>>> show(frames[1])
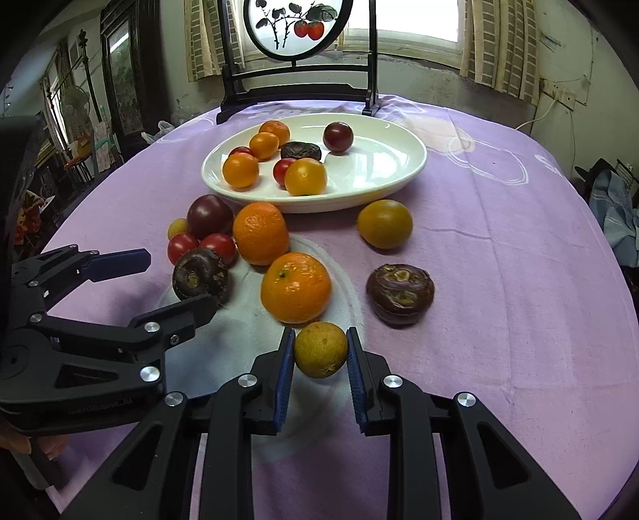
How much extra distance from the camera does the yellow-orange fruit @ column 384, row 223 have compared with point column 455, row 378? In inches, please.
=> 1.9 inches
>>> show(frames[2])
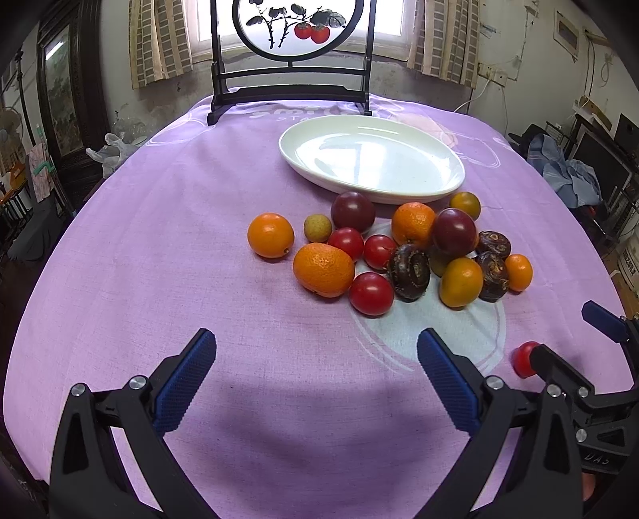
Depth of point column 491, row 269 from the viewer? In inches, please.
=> 7.0 inches
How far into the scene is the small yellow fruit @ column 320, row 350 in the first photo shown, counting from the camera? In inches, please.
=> 4.0 inches
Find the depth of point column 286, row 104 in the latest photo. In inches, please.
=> 19.1 inches
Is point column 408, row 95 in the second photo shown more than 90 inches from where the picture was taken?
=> no
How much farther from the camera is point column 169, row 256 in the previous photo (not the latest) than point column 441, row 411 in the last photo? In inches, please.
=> 1.8 inches
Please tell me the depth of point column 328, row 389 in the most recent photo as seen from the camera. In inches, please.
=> 5.6 inches
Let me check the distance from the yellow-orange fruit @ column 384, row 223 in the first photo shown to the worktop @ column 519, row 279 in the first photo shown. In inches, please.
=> 5.0 inches
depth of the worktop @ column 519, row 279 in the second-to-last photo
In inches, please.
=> 6.2 inches
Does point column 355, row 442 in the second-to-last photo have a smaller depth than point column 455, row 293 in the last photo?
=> yes
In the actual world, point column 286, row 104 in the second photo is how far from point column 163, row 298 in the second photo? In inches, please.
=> 19.9 inches
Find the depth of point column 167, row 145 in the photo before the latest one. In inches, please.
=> 15.1 inches
